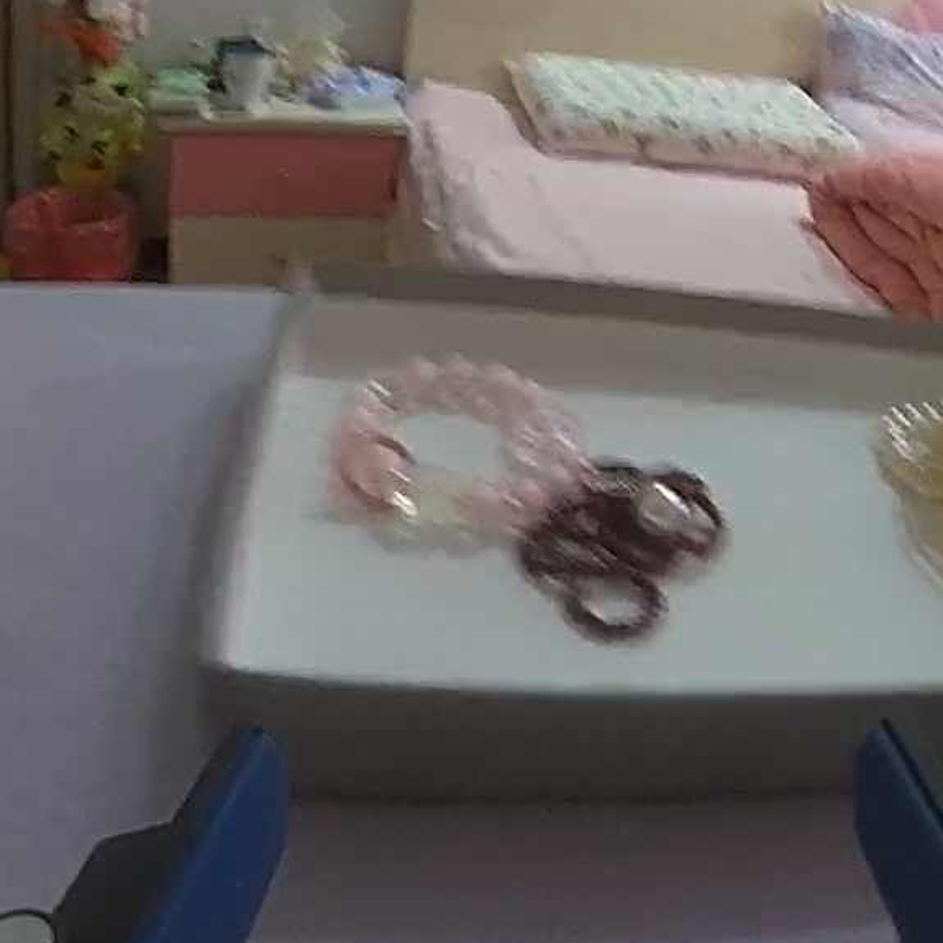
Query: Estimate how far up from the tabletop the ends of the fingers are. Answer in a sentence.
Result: To bring its tips level with the tabletop, the hand must descend 67 mm.
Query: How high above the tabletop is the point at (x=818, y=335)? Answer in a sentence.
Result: Measured up from the tabletop, the point at (x=818, y=335) is at 22 mm.
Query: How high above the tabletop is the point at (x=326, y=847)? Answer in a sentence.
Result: Measured up from the tabletop, the point at (x=326, y=847) is at 0 mm.
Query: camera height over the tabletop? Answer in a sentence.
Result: The camera is 166 mm above the tabletop.
